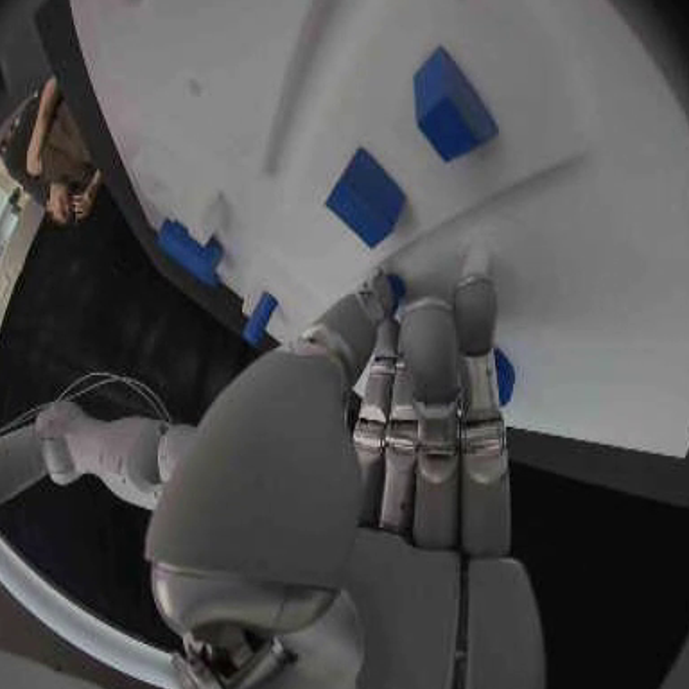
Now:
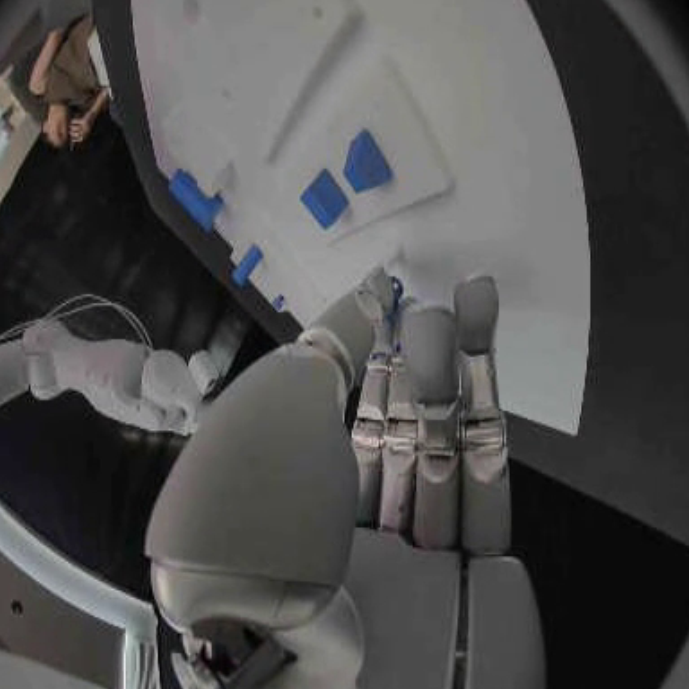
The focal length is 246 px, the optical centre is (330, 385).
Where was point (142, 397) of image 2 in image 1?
[159, 481]
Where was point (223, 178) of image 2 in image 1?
[213, 217]
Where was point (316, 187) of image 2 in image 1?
[351, 179]
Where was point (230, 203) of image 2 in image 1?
[230, 246]
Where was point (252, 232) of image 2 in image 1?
[262, 277]
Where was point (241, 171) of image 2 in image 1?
[235, 199]
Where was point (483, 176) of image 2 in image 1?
[631, 124]
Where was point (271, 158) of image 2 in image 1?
[272, 164]
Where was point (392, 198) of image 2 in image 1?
[491, 172]
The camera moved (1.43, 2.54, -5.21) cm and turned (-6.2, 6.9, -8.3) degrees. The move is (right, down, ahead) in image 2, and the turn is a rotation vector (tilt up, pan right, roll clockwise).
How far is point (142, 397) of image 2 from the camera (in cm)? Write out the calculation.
Same point in image 1: (159, 481)
Lens distortion: too large to triangulate
Estimated depth ≈ 32.1 cm
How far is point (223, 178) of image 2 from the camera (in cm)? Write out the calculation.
Same point in image 1: (213, 217)
Lens distortion: too large to triangulate
Estimated depth ≈ 17.8 cm
